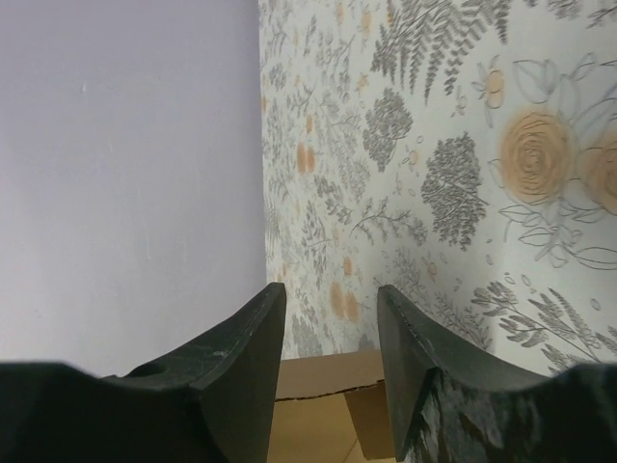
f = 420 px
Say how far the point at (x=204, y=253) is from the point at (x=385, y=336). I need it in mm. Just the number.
733
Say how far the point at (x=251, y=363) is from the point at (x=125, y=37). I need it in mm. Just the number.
724
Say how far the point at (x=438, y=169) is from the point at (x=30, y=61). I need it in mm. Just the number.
673
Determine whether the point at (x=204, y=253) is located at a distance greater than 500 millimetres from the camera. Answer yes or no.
yes
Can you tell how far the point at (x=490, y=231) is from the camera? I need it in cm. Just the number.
20.3
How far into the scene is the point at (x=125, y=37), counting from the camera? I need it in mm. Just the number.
670
